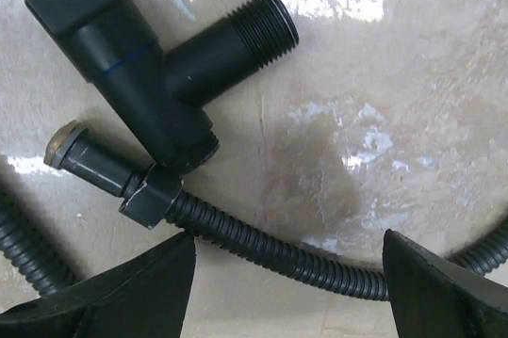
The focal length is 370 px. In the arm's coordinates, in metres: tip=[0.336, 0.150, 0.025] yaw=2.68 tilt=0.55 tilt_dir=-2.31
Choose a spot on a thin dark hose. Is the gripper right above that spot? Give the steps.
Thin dark hose: pixel (8, 229)
Where the gripper would land: (282, 225)
Offset right in the picture ≈ -0.101 m
Offset up in the picture ≈ 0.011 m
Picture right, in the arm's axes = (cos(yaw), sin(yaw)) = (cos(2.68), sin(2.68)) = (-0.895, 0.445)
Picture up, in the arm's axes = (-sin(yaw), cos(yaw)) = (-0.445, -0.895)
Move = offset right × picture right + offset up × picture up = -0.101 × (-0.895, 0.445) + 0.011 × (-0.445, -0.895) = (0.086, -0.055) m
New position = tip + move = (0.336, 0.150) + (0.086, -0.055) = (0.422, 0.095) m
Distance to move = √(0.086² + (-0.055)²) = 0.102 m
Lined up (within 0.02 m)? 0.102 ≥ 0.02, so no
